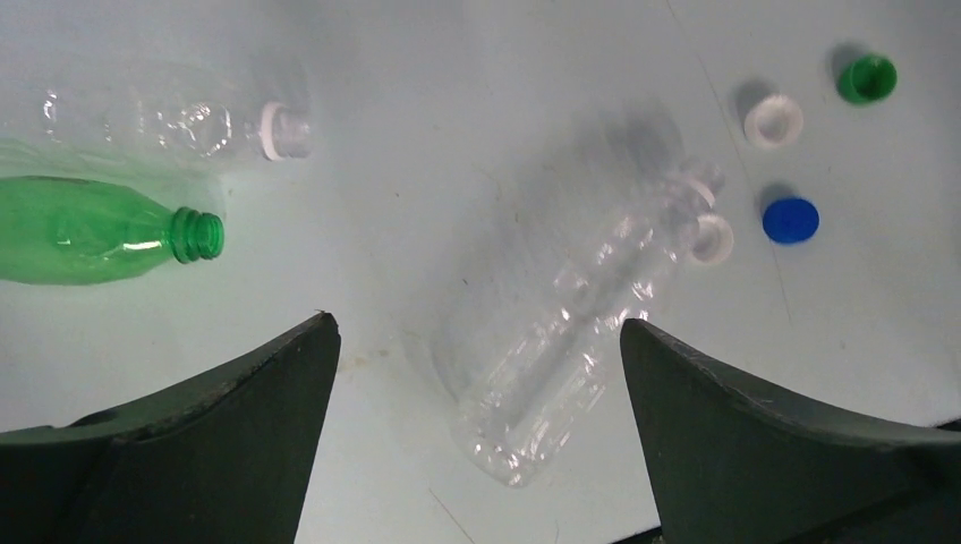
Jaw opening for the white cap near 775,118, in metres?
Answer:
0.035 metres
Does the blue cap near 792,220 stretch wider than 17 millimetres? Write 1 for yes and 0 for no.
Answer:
1
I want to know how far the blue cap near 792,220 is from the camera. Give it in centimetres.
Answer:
30.9 centimetres
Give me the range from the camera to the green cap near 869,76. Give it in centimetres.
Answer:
31.3 centimetres
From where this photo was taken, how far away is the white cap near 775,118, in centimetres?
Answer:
31.0 centimetres
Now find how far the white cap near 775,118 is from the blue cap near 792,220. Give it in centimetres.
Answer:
6.6 centimetres
